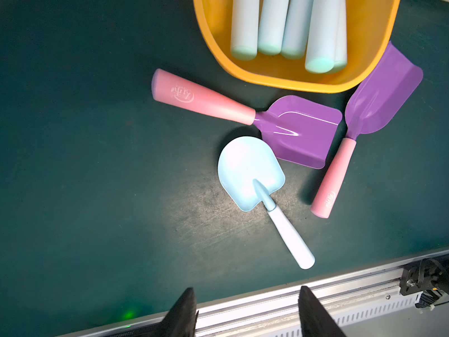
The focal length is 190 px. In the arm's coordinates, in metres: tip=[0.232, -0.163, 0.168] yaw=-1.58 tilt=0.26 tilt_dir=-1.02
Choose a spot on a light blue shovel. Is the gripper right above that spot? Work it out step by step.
Light blue shovel: at (251, 176)
Spot straight below the gripper: (221, 182)
Error right in the picture: about 0.039 m
Error up in the picture: about 0.001 m
Picture right, in the arm's axes = (cos(yaw), sin(yaw)) = (cos(-1.58), sin(-1.58)) = (-0.009, -1.000)
Picture up, in the arm's axes = (-sin(yaw), cos(yaw)) = (1.000, -0.009)
Move = error right * picture right + error up * picture up = 0.039 * (-0.009, -1.000) + 0.001 * (1.000, -0.009) = (0.001, -0.039) m
Goal = tip + move = (0.232, -0.163) + (0.001, -0.039) = (0.233, -0.202) m
Distance to move = sqrt(0.001^2 + (-0.039)^2) = 0.039 m
Lined up (within 0.02 m)? 0.039 >= 0.02, so no
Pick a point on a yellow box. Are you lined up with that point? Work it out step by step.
Yellow box: at (371, 15)
Spot straight below the gripper: (221, 182)
Error right in the picture: about 0.142 m
Error up in the picture: about 0.153 m
Picture right, in the arm's axes = (cos(yaw), sin(yaw)) = (cos(-1.58), sin(-1.58)) = (-0.009, -1.000)
Picture up, in the arm's axes = (-sin(yaw), cos(yaw)) = (1.000, -0.009)
Move = error right * picture right + error up * picture up = 0.142 * (-0.009, -1.000) + 0.153 * (1.000, -0.009) = (0.152, -0.143) m
Goal = tip + move = (0.232, -0.163) + (0.152, -0.143) = (0.384, -0.306) m
Distance to move = sqrt(0.152^2 + (-0.143)^2) = 0.209 m
Lined up (within 0.02 m)? 0.209 >= 0.02, so no
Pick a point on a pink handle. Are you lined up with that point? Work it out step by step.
Pink handle: at (176, 91)
Spot straight below the gripper: (221, 182)
Error right in the picture: about -0.039 m
Error up in the picture: about 0.092 m
Picture right, in the arm's axes = (cos(yaw), sin(yaw)) = (cos(-1.58), sin(-1.58)) = (-0.009, -1.000)
Picture up, in the arm's axes = (-sin(yaw), cos(yaw)) = (1.000, -0.009)
Move = error right * picture right + error up * picture up = -0.039 * (-0.009, -1.000) + 0.092 * (1.000, -0.009) = (0.092, 0.038) m
Goal = tip + move = (0.232, -0.163) + (0.092, 0.038) = (0.324, -0.125) m
Distance to move = sqrt(0.092^2 + 0.038^2) = 0.100 m
Lined up (within 0.02 m)? 0.100 >= 0.02, so no
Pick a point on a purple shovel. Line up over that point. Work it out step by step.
Purple shovel: at (382, 93)
Spot straight below the gripper: (221, 182)
Error right in the picture: about 0.209 m
Error up in the picture: about 0.095 m
Picture right, in the arm's axes = (cos(yaw), sin(yaw)) = (cos(-1.58), sin(-1.58)) = (-0.009, -1.000)
Picture up, in the arm's axes = (-sin(yaw), cos(yaw)) = (1.000, -0.009)
Move = error right * picture right + error up * picture up = 0.209 * (-0.009, -1.000) + 0.095 * (1.000, -0.009) = (0.093, -0.210) m
Goal = tip + move = (0.232, -0.163) + (0.093, -0.210) = (0.325, -0.373) m
Distance to move = sqrt(0.093^2 + (-0.210)^2) = 0.230 m
Lined up before the move (within 0.02 m)? 0.230 >= 0.02, so no
